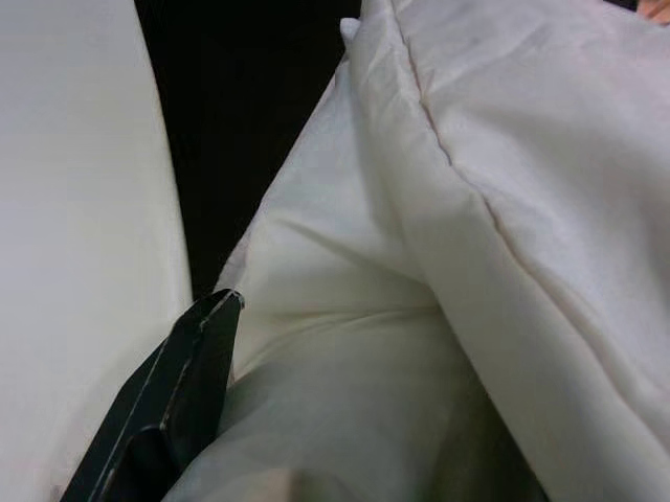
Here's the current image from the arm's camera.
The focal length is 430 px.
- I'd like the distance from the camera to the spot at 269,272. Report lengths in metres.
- 0.132 m
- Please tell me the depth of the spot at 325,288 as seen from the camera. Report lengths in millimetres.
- 130 mm
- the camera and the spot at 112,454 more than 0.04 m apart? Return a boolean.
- True
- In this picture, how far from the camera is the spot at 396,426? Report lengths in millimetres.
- 84 mm
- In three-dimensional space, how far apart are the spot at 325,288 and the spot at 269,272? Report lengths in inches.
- 0.7 in
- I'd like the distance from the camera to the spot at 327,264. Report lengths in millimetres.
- 130 mm
